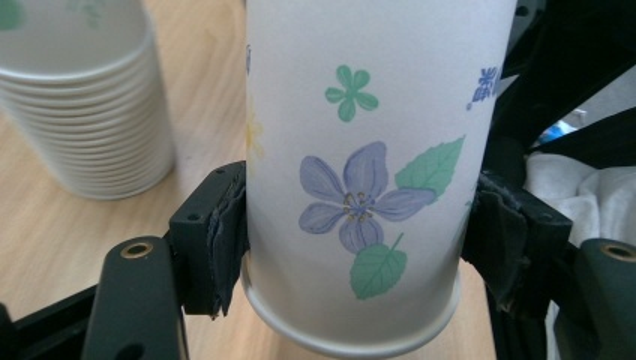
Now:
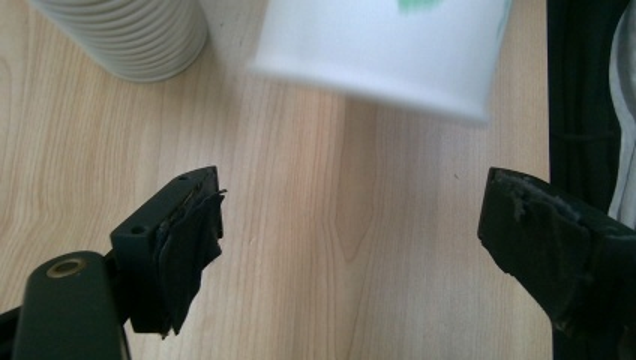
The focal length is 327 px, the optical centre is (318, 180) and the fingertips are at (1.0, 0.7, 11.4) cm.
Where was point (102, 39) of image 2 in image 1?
[68, 155]
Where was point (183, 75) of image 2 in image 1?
[139, 198]
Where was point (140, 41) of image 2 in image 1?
[104, 161]
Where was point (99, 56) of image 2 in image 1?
[58, 170]
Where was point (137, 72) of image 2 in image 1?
[91, 189]
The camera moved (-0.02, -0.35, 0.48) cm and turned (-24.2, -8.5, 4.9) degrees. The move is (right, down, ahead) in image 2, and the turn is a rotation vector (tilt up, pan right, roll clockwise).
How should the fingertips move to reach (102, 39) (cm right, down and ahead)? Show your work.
In image 1: (68, 155)
Lens distortion: small
Corrected for the turn = (68, 155) rotated by (24.2, 8.5, -4.9) degrees = (109, 34)
Parallax in x = 109 - 102 = 7 px, too small to triangulate
Depth by eye ≈ 15.5 cm
Right of the camera = (x - centre x) × depth / focal length = (102 - 318) × 15.5 / 327 = -10.2 cm
Down from the camera = (y - centre y) × depth / focal length = (39 - 180) × 15.5 / 327 = -6.7 cm
Offset = (right, down, depth) - fingertips = (-10.2, -6.7, 15.5) - (1.0, 0.7, 11.4) = (-11.2, -7.4, 4.1) cm
Would closing now pinch that exact spot? no
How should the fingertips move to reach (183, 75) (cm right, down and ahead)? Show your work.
In image 1: (139, 198)
Lens distortion: small
Corrected for the turn = (139, 198) rotated by (24.2, 8.5, -4.9) degrees = (186, 71)
Parallax in y = 71 - 75 = -4 px, too small to triangulate
Depth by eye ≈ 20.1 cm
Right of the camera = (x - centre x) × depth / focal length = (183 - 318) × 20.1 / 327 = -8.3 cm
Down from the camera = (y - centre y) × depth / focal length = (75 - 180) × 20.1 / 327 = -6.5 cm
Offset = (right, down, depth) - fingertips = (-8.3, -6.5, 20.1) - (1.0, 0.7, 11.4) = (-9.3, -7.2, 8.7) cm
Would closing now pinch that exact spot? no
